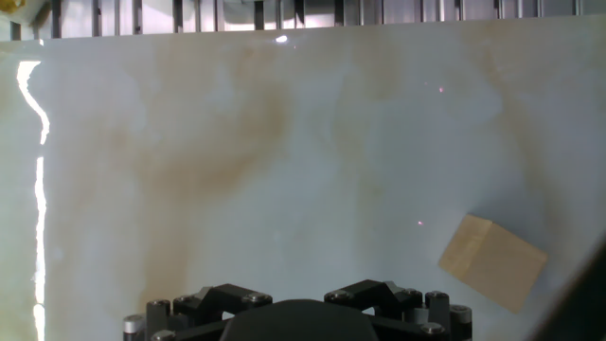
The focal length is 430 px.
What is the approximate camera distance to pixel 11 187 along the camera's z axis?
1.368 ft

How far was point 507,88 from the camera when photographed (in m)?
0.43

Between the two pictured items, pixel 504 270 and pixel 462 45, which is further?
pixel 462 45

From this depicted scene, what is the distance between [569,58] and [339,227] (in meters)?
0.28

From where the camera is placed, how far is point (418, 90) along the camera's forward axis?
42.5cm

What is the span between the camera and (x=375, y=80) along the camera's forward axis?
42.5 centimetres

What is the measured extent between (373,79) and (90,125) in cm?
28.1

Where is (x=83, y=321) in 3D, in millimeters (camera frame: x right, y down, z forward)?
(-216, 150, 418)

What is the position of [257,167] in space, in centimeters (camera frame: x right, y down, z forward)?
(-4.8, 0.1, 42.2)

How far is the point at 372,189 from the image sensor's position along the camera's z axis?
1.391 feet

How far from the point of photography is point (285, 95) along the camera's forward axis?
0.42 metres

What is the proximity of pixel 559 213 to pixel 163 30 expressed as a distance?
43.1cm

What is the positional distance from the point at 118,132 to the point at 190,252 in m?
0.14

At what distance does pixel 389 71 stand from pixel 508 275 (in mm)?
215

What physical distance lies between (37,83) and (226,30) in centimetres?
19.1

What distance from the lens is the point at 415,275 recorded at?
42.4 cm

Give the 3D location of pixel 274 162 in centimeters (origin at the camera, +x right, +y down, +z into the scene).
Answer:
(-3.1, -0.4, 42.2)

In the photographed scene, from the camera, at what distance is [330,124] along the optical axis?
42.4 centimetres

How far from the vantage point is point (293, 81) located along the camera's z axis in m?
0.42

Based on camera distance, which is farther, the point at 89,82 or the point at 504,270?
the point at 89,82
